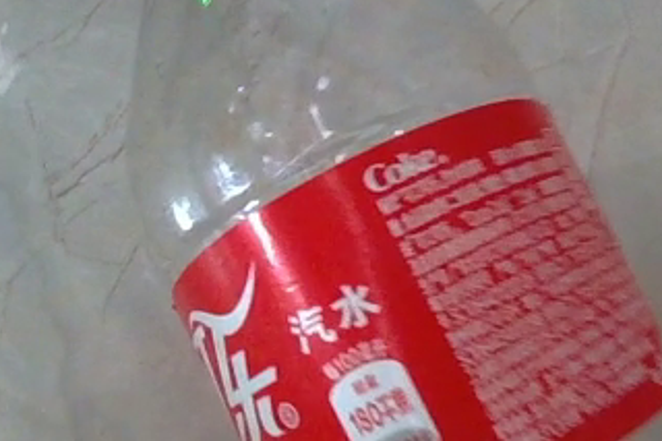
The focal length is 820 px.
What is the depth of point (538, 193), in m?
0.102
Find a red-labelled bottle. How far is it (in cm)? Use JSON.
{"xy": [420, 324], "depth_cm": 9.4}
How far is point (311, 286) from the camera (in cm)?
9.6
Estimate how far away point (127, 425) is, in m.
0.137
